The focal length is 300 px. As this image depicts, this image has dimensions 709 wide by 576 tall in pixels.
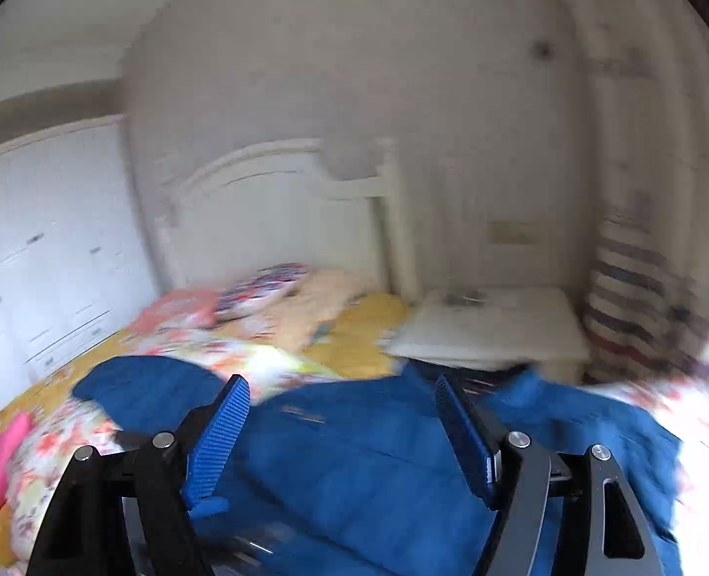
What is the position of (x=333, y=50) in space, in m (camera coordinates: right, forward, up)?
(-0.071, 0.898, 0.908)

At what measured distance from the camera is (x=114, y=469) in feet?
0.181

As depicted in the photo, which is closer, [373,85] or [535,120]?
[535,120]

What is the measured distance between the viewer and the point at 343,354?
84.5 centimetres

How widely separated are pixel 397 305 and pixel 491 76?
85.9 centimetres

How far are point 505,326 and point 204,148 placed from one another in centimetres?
157.0

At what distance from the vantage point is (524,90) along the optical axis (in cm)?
70.7

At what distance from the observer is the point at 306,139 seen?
3.583 feet

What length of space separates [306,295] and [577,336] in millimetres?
846

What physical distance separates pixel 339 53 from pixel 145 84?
154.1 centimetres

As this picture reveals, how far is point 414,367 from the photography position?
40.1cm

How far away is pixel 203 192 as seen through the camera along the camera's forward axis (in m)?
1.378

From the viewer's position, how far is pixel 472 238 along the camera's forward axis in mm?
978

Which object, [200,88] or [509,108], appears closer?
[509,108]

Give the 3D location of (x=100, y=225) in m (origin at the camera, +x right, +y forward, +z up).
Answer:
(-1.784, 1.559, 0.468)

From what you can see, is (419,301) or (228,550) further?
(419,301)

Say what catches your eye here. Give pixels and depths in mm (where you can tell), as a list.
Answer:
- white nightstand [492, 326]: 774 mm
- white headboard [275, 208]: 1233 mm
- jacket [369, 469]

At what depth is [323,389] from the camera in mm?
407
